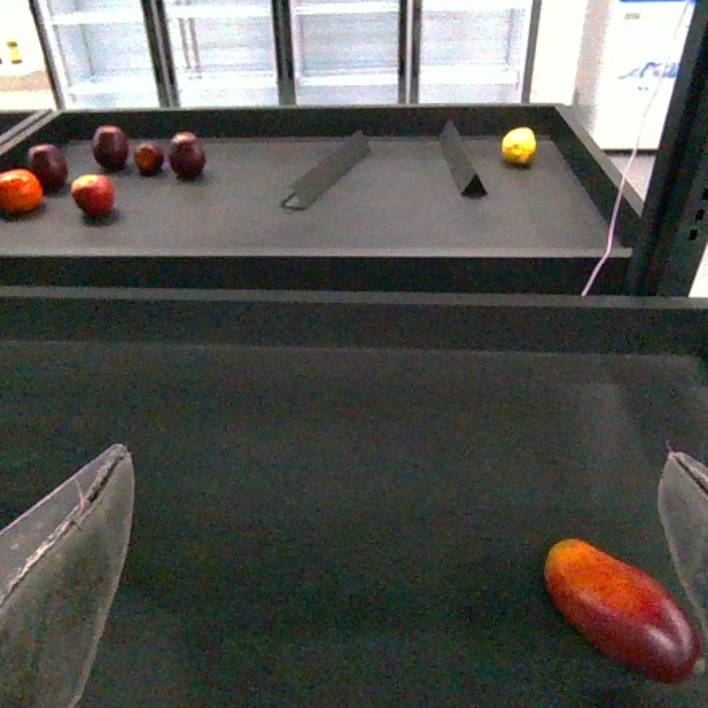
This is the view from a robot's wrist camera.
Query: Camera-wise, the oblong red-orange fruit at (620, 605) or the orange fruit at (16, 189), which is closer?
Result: oblong red-orange fruit
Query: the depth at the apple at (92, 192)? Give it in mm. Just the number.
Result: 1154
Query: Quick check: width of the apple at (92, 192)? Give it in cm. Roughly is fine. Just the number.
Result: 7
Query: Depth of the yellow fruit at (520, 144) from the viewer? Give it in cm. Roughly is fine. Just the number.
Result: 128
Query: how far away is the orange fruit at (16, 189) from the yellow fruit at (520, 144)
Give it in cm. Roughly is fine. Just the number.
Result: 97
